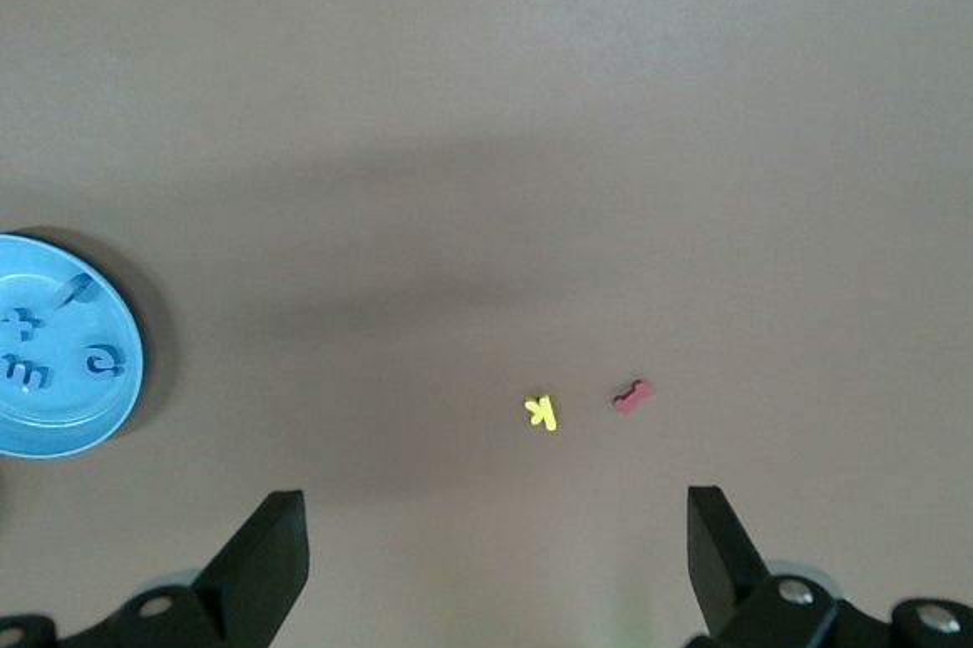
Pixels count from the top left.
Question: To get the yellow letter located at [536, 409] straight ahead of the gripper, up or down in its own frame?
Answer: down

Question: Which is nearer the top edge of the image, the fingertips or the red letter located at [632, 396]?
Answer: the red letter located at [632, 396]

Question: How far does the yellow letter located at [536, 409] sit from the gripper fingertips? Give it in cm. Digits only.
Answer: 41.7

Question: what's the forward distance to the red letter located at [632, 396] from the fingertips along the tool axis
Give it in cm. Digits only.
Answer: 40.0

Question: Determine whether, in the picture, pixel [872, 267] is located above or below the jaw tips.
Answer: above

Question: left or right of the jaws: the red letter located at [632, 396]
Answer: right

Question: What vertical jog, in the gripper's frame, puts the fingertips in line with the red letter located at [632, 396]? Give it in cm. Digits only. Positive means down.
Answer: 10.4

